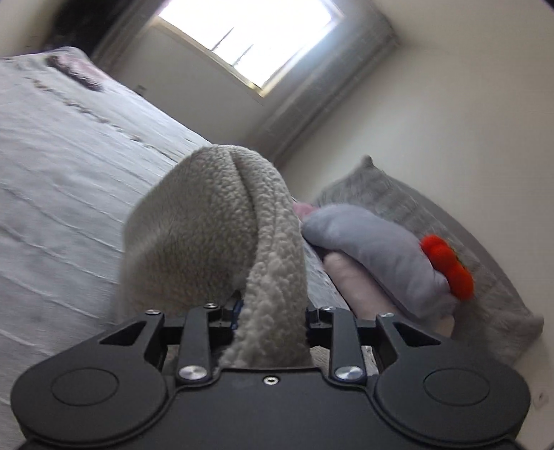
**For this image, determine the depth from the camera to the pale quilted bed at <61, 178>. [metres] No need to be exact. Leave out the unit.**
0.34

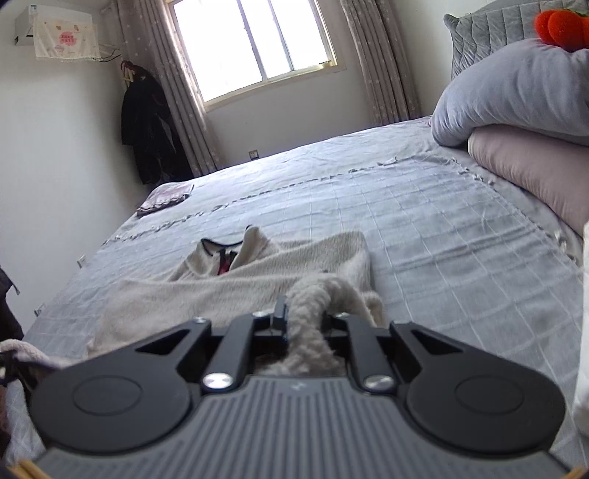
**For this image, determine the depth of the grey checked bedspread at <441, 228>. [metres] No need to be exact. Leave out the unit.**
0.46

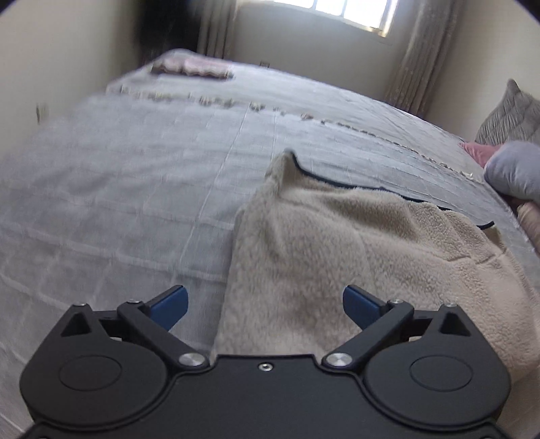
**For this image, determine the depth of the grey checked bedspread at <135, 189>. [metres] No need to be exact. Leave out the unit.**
0.29

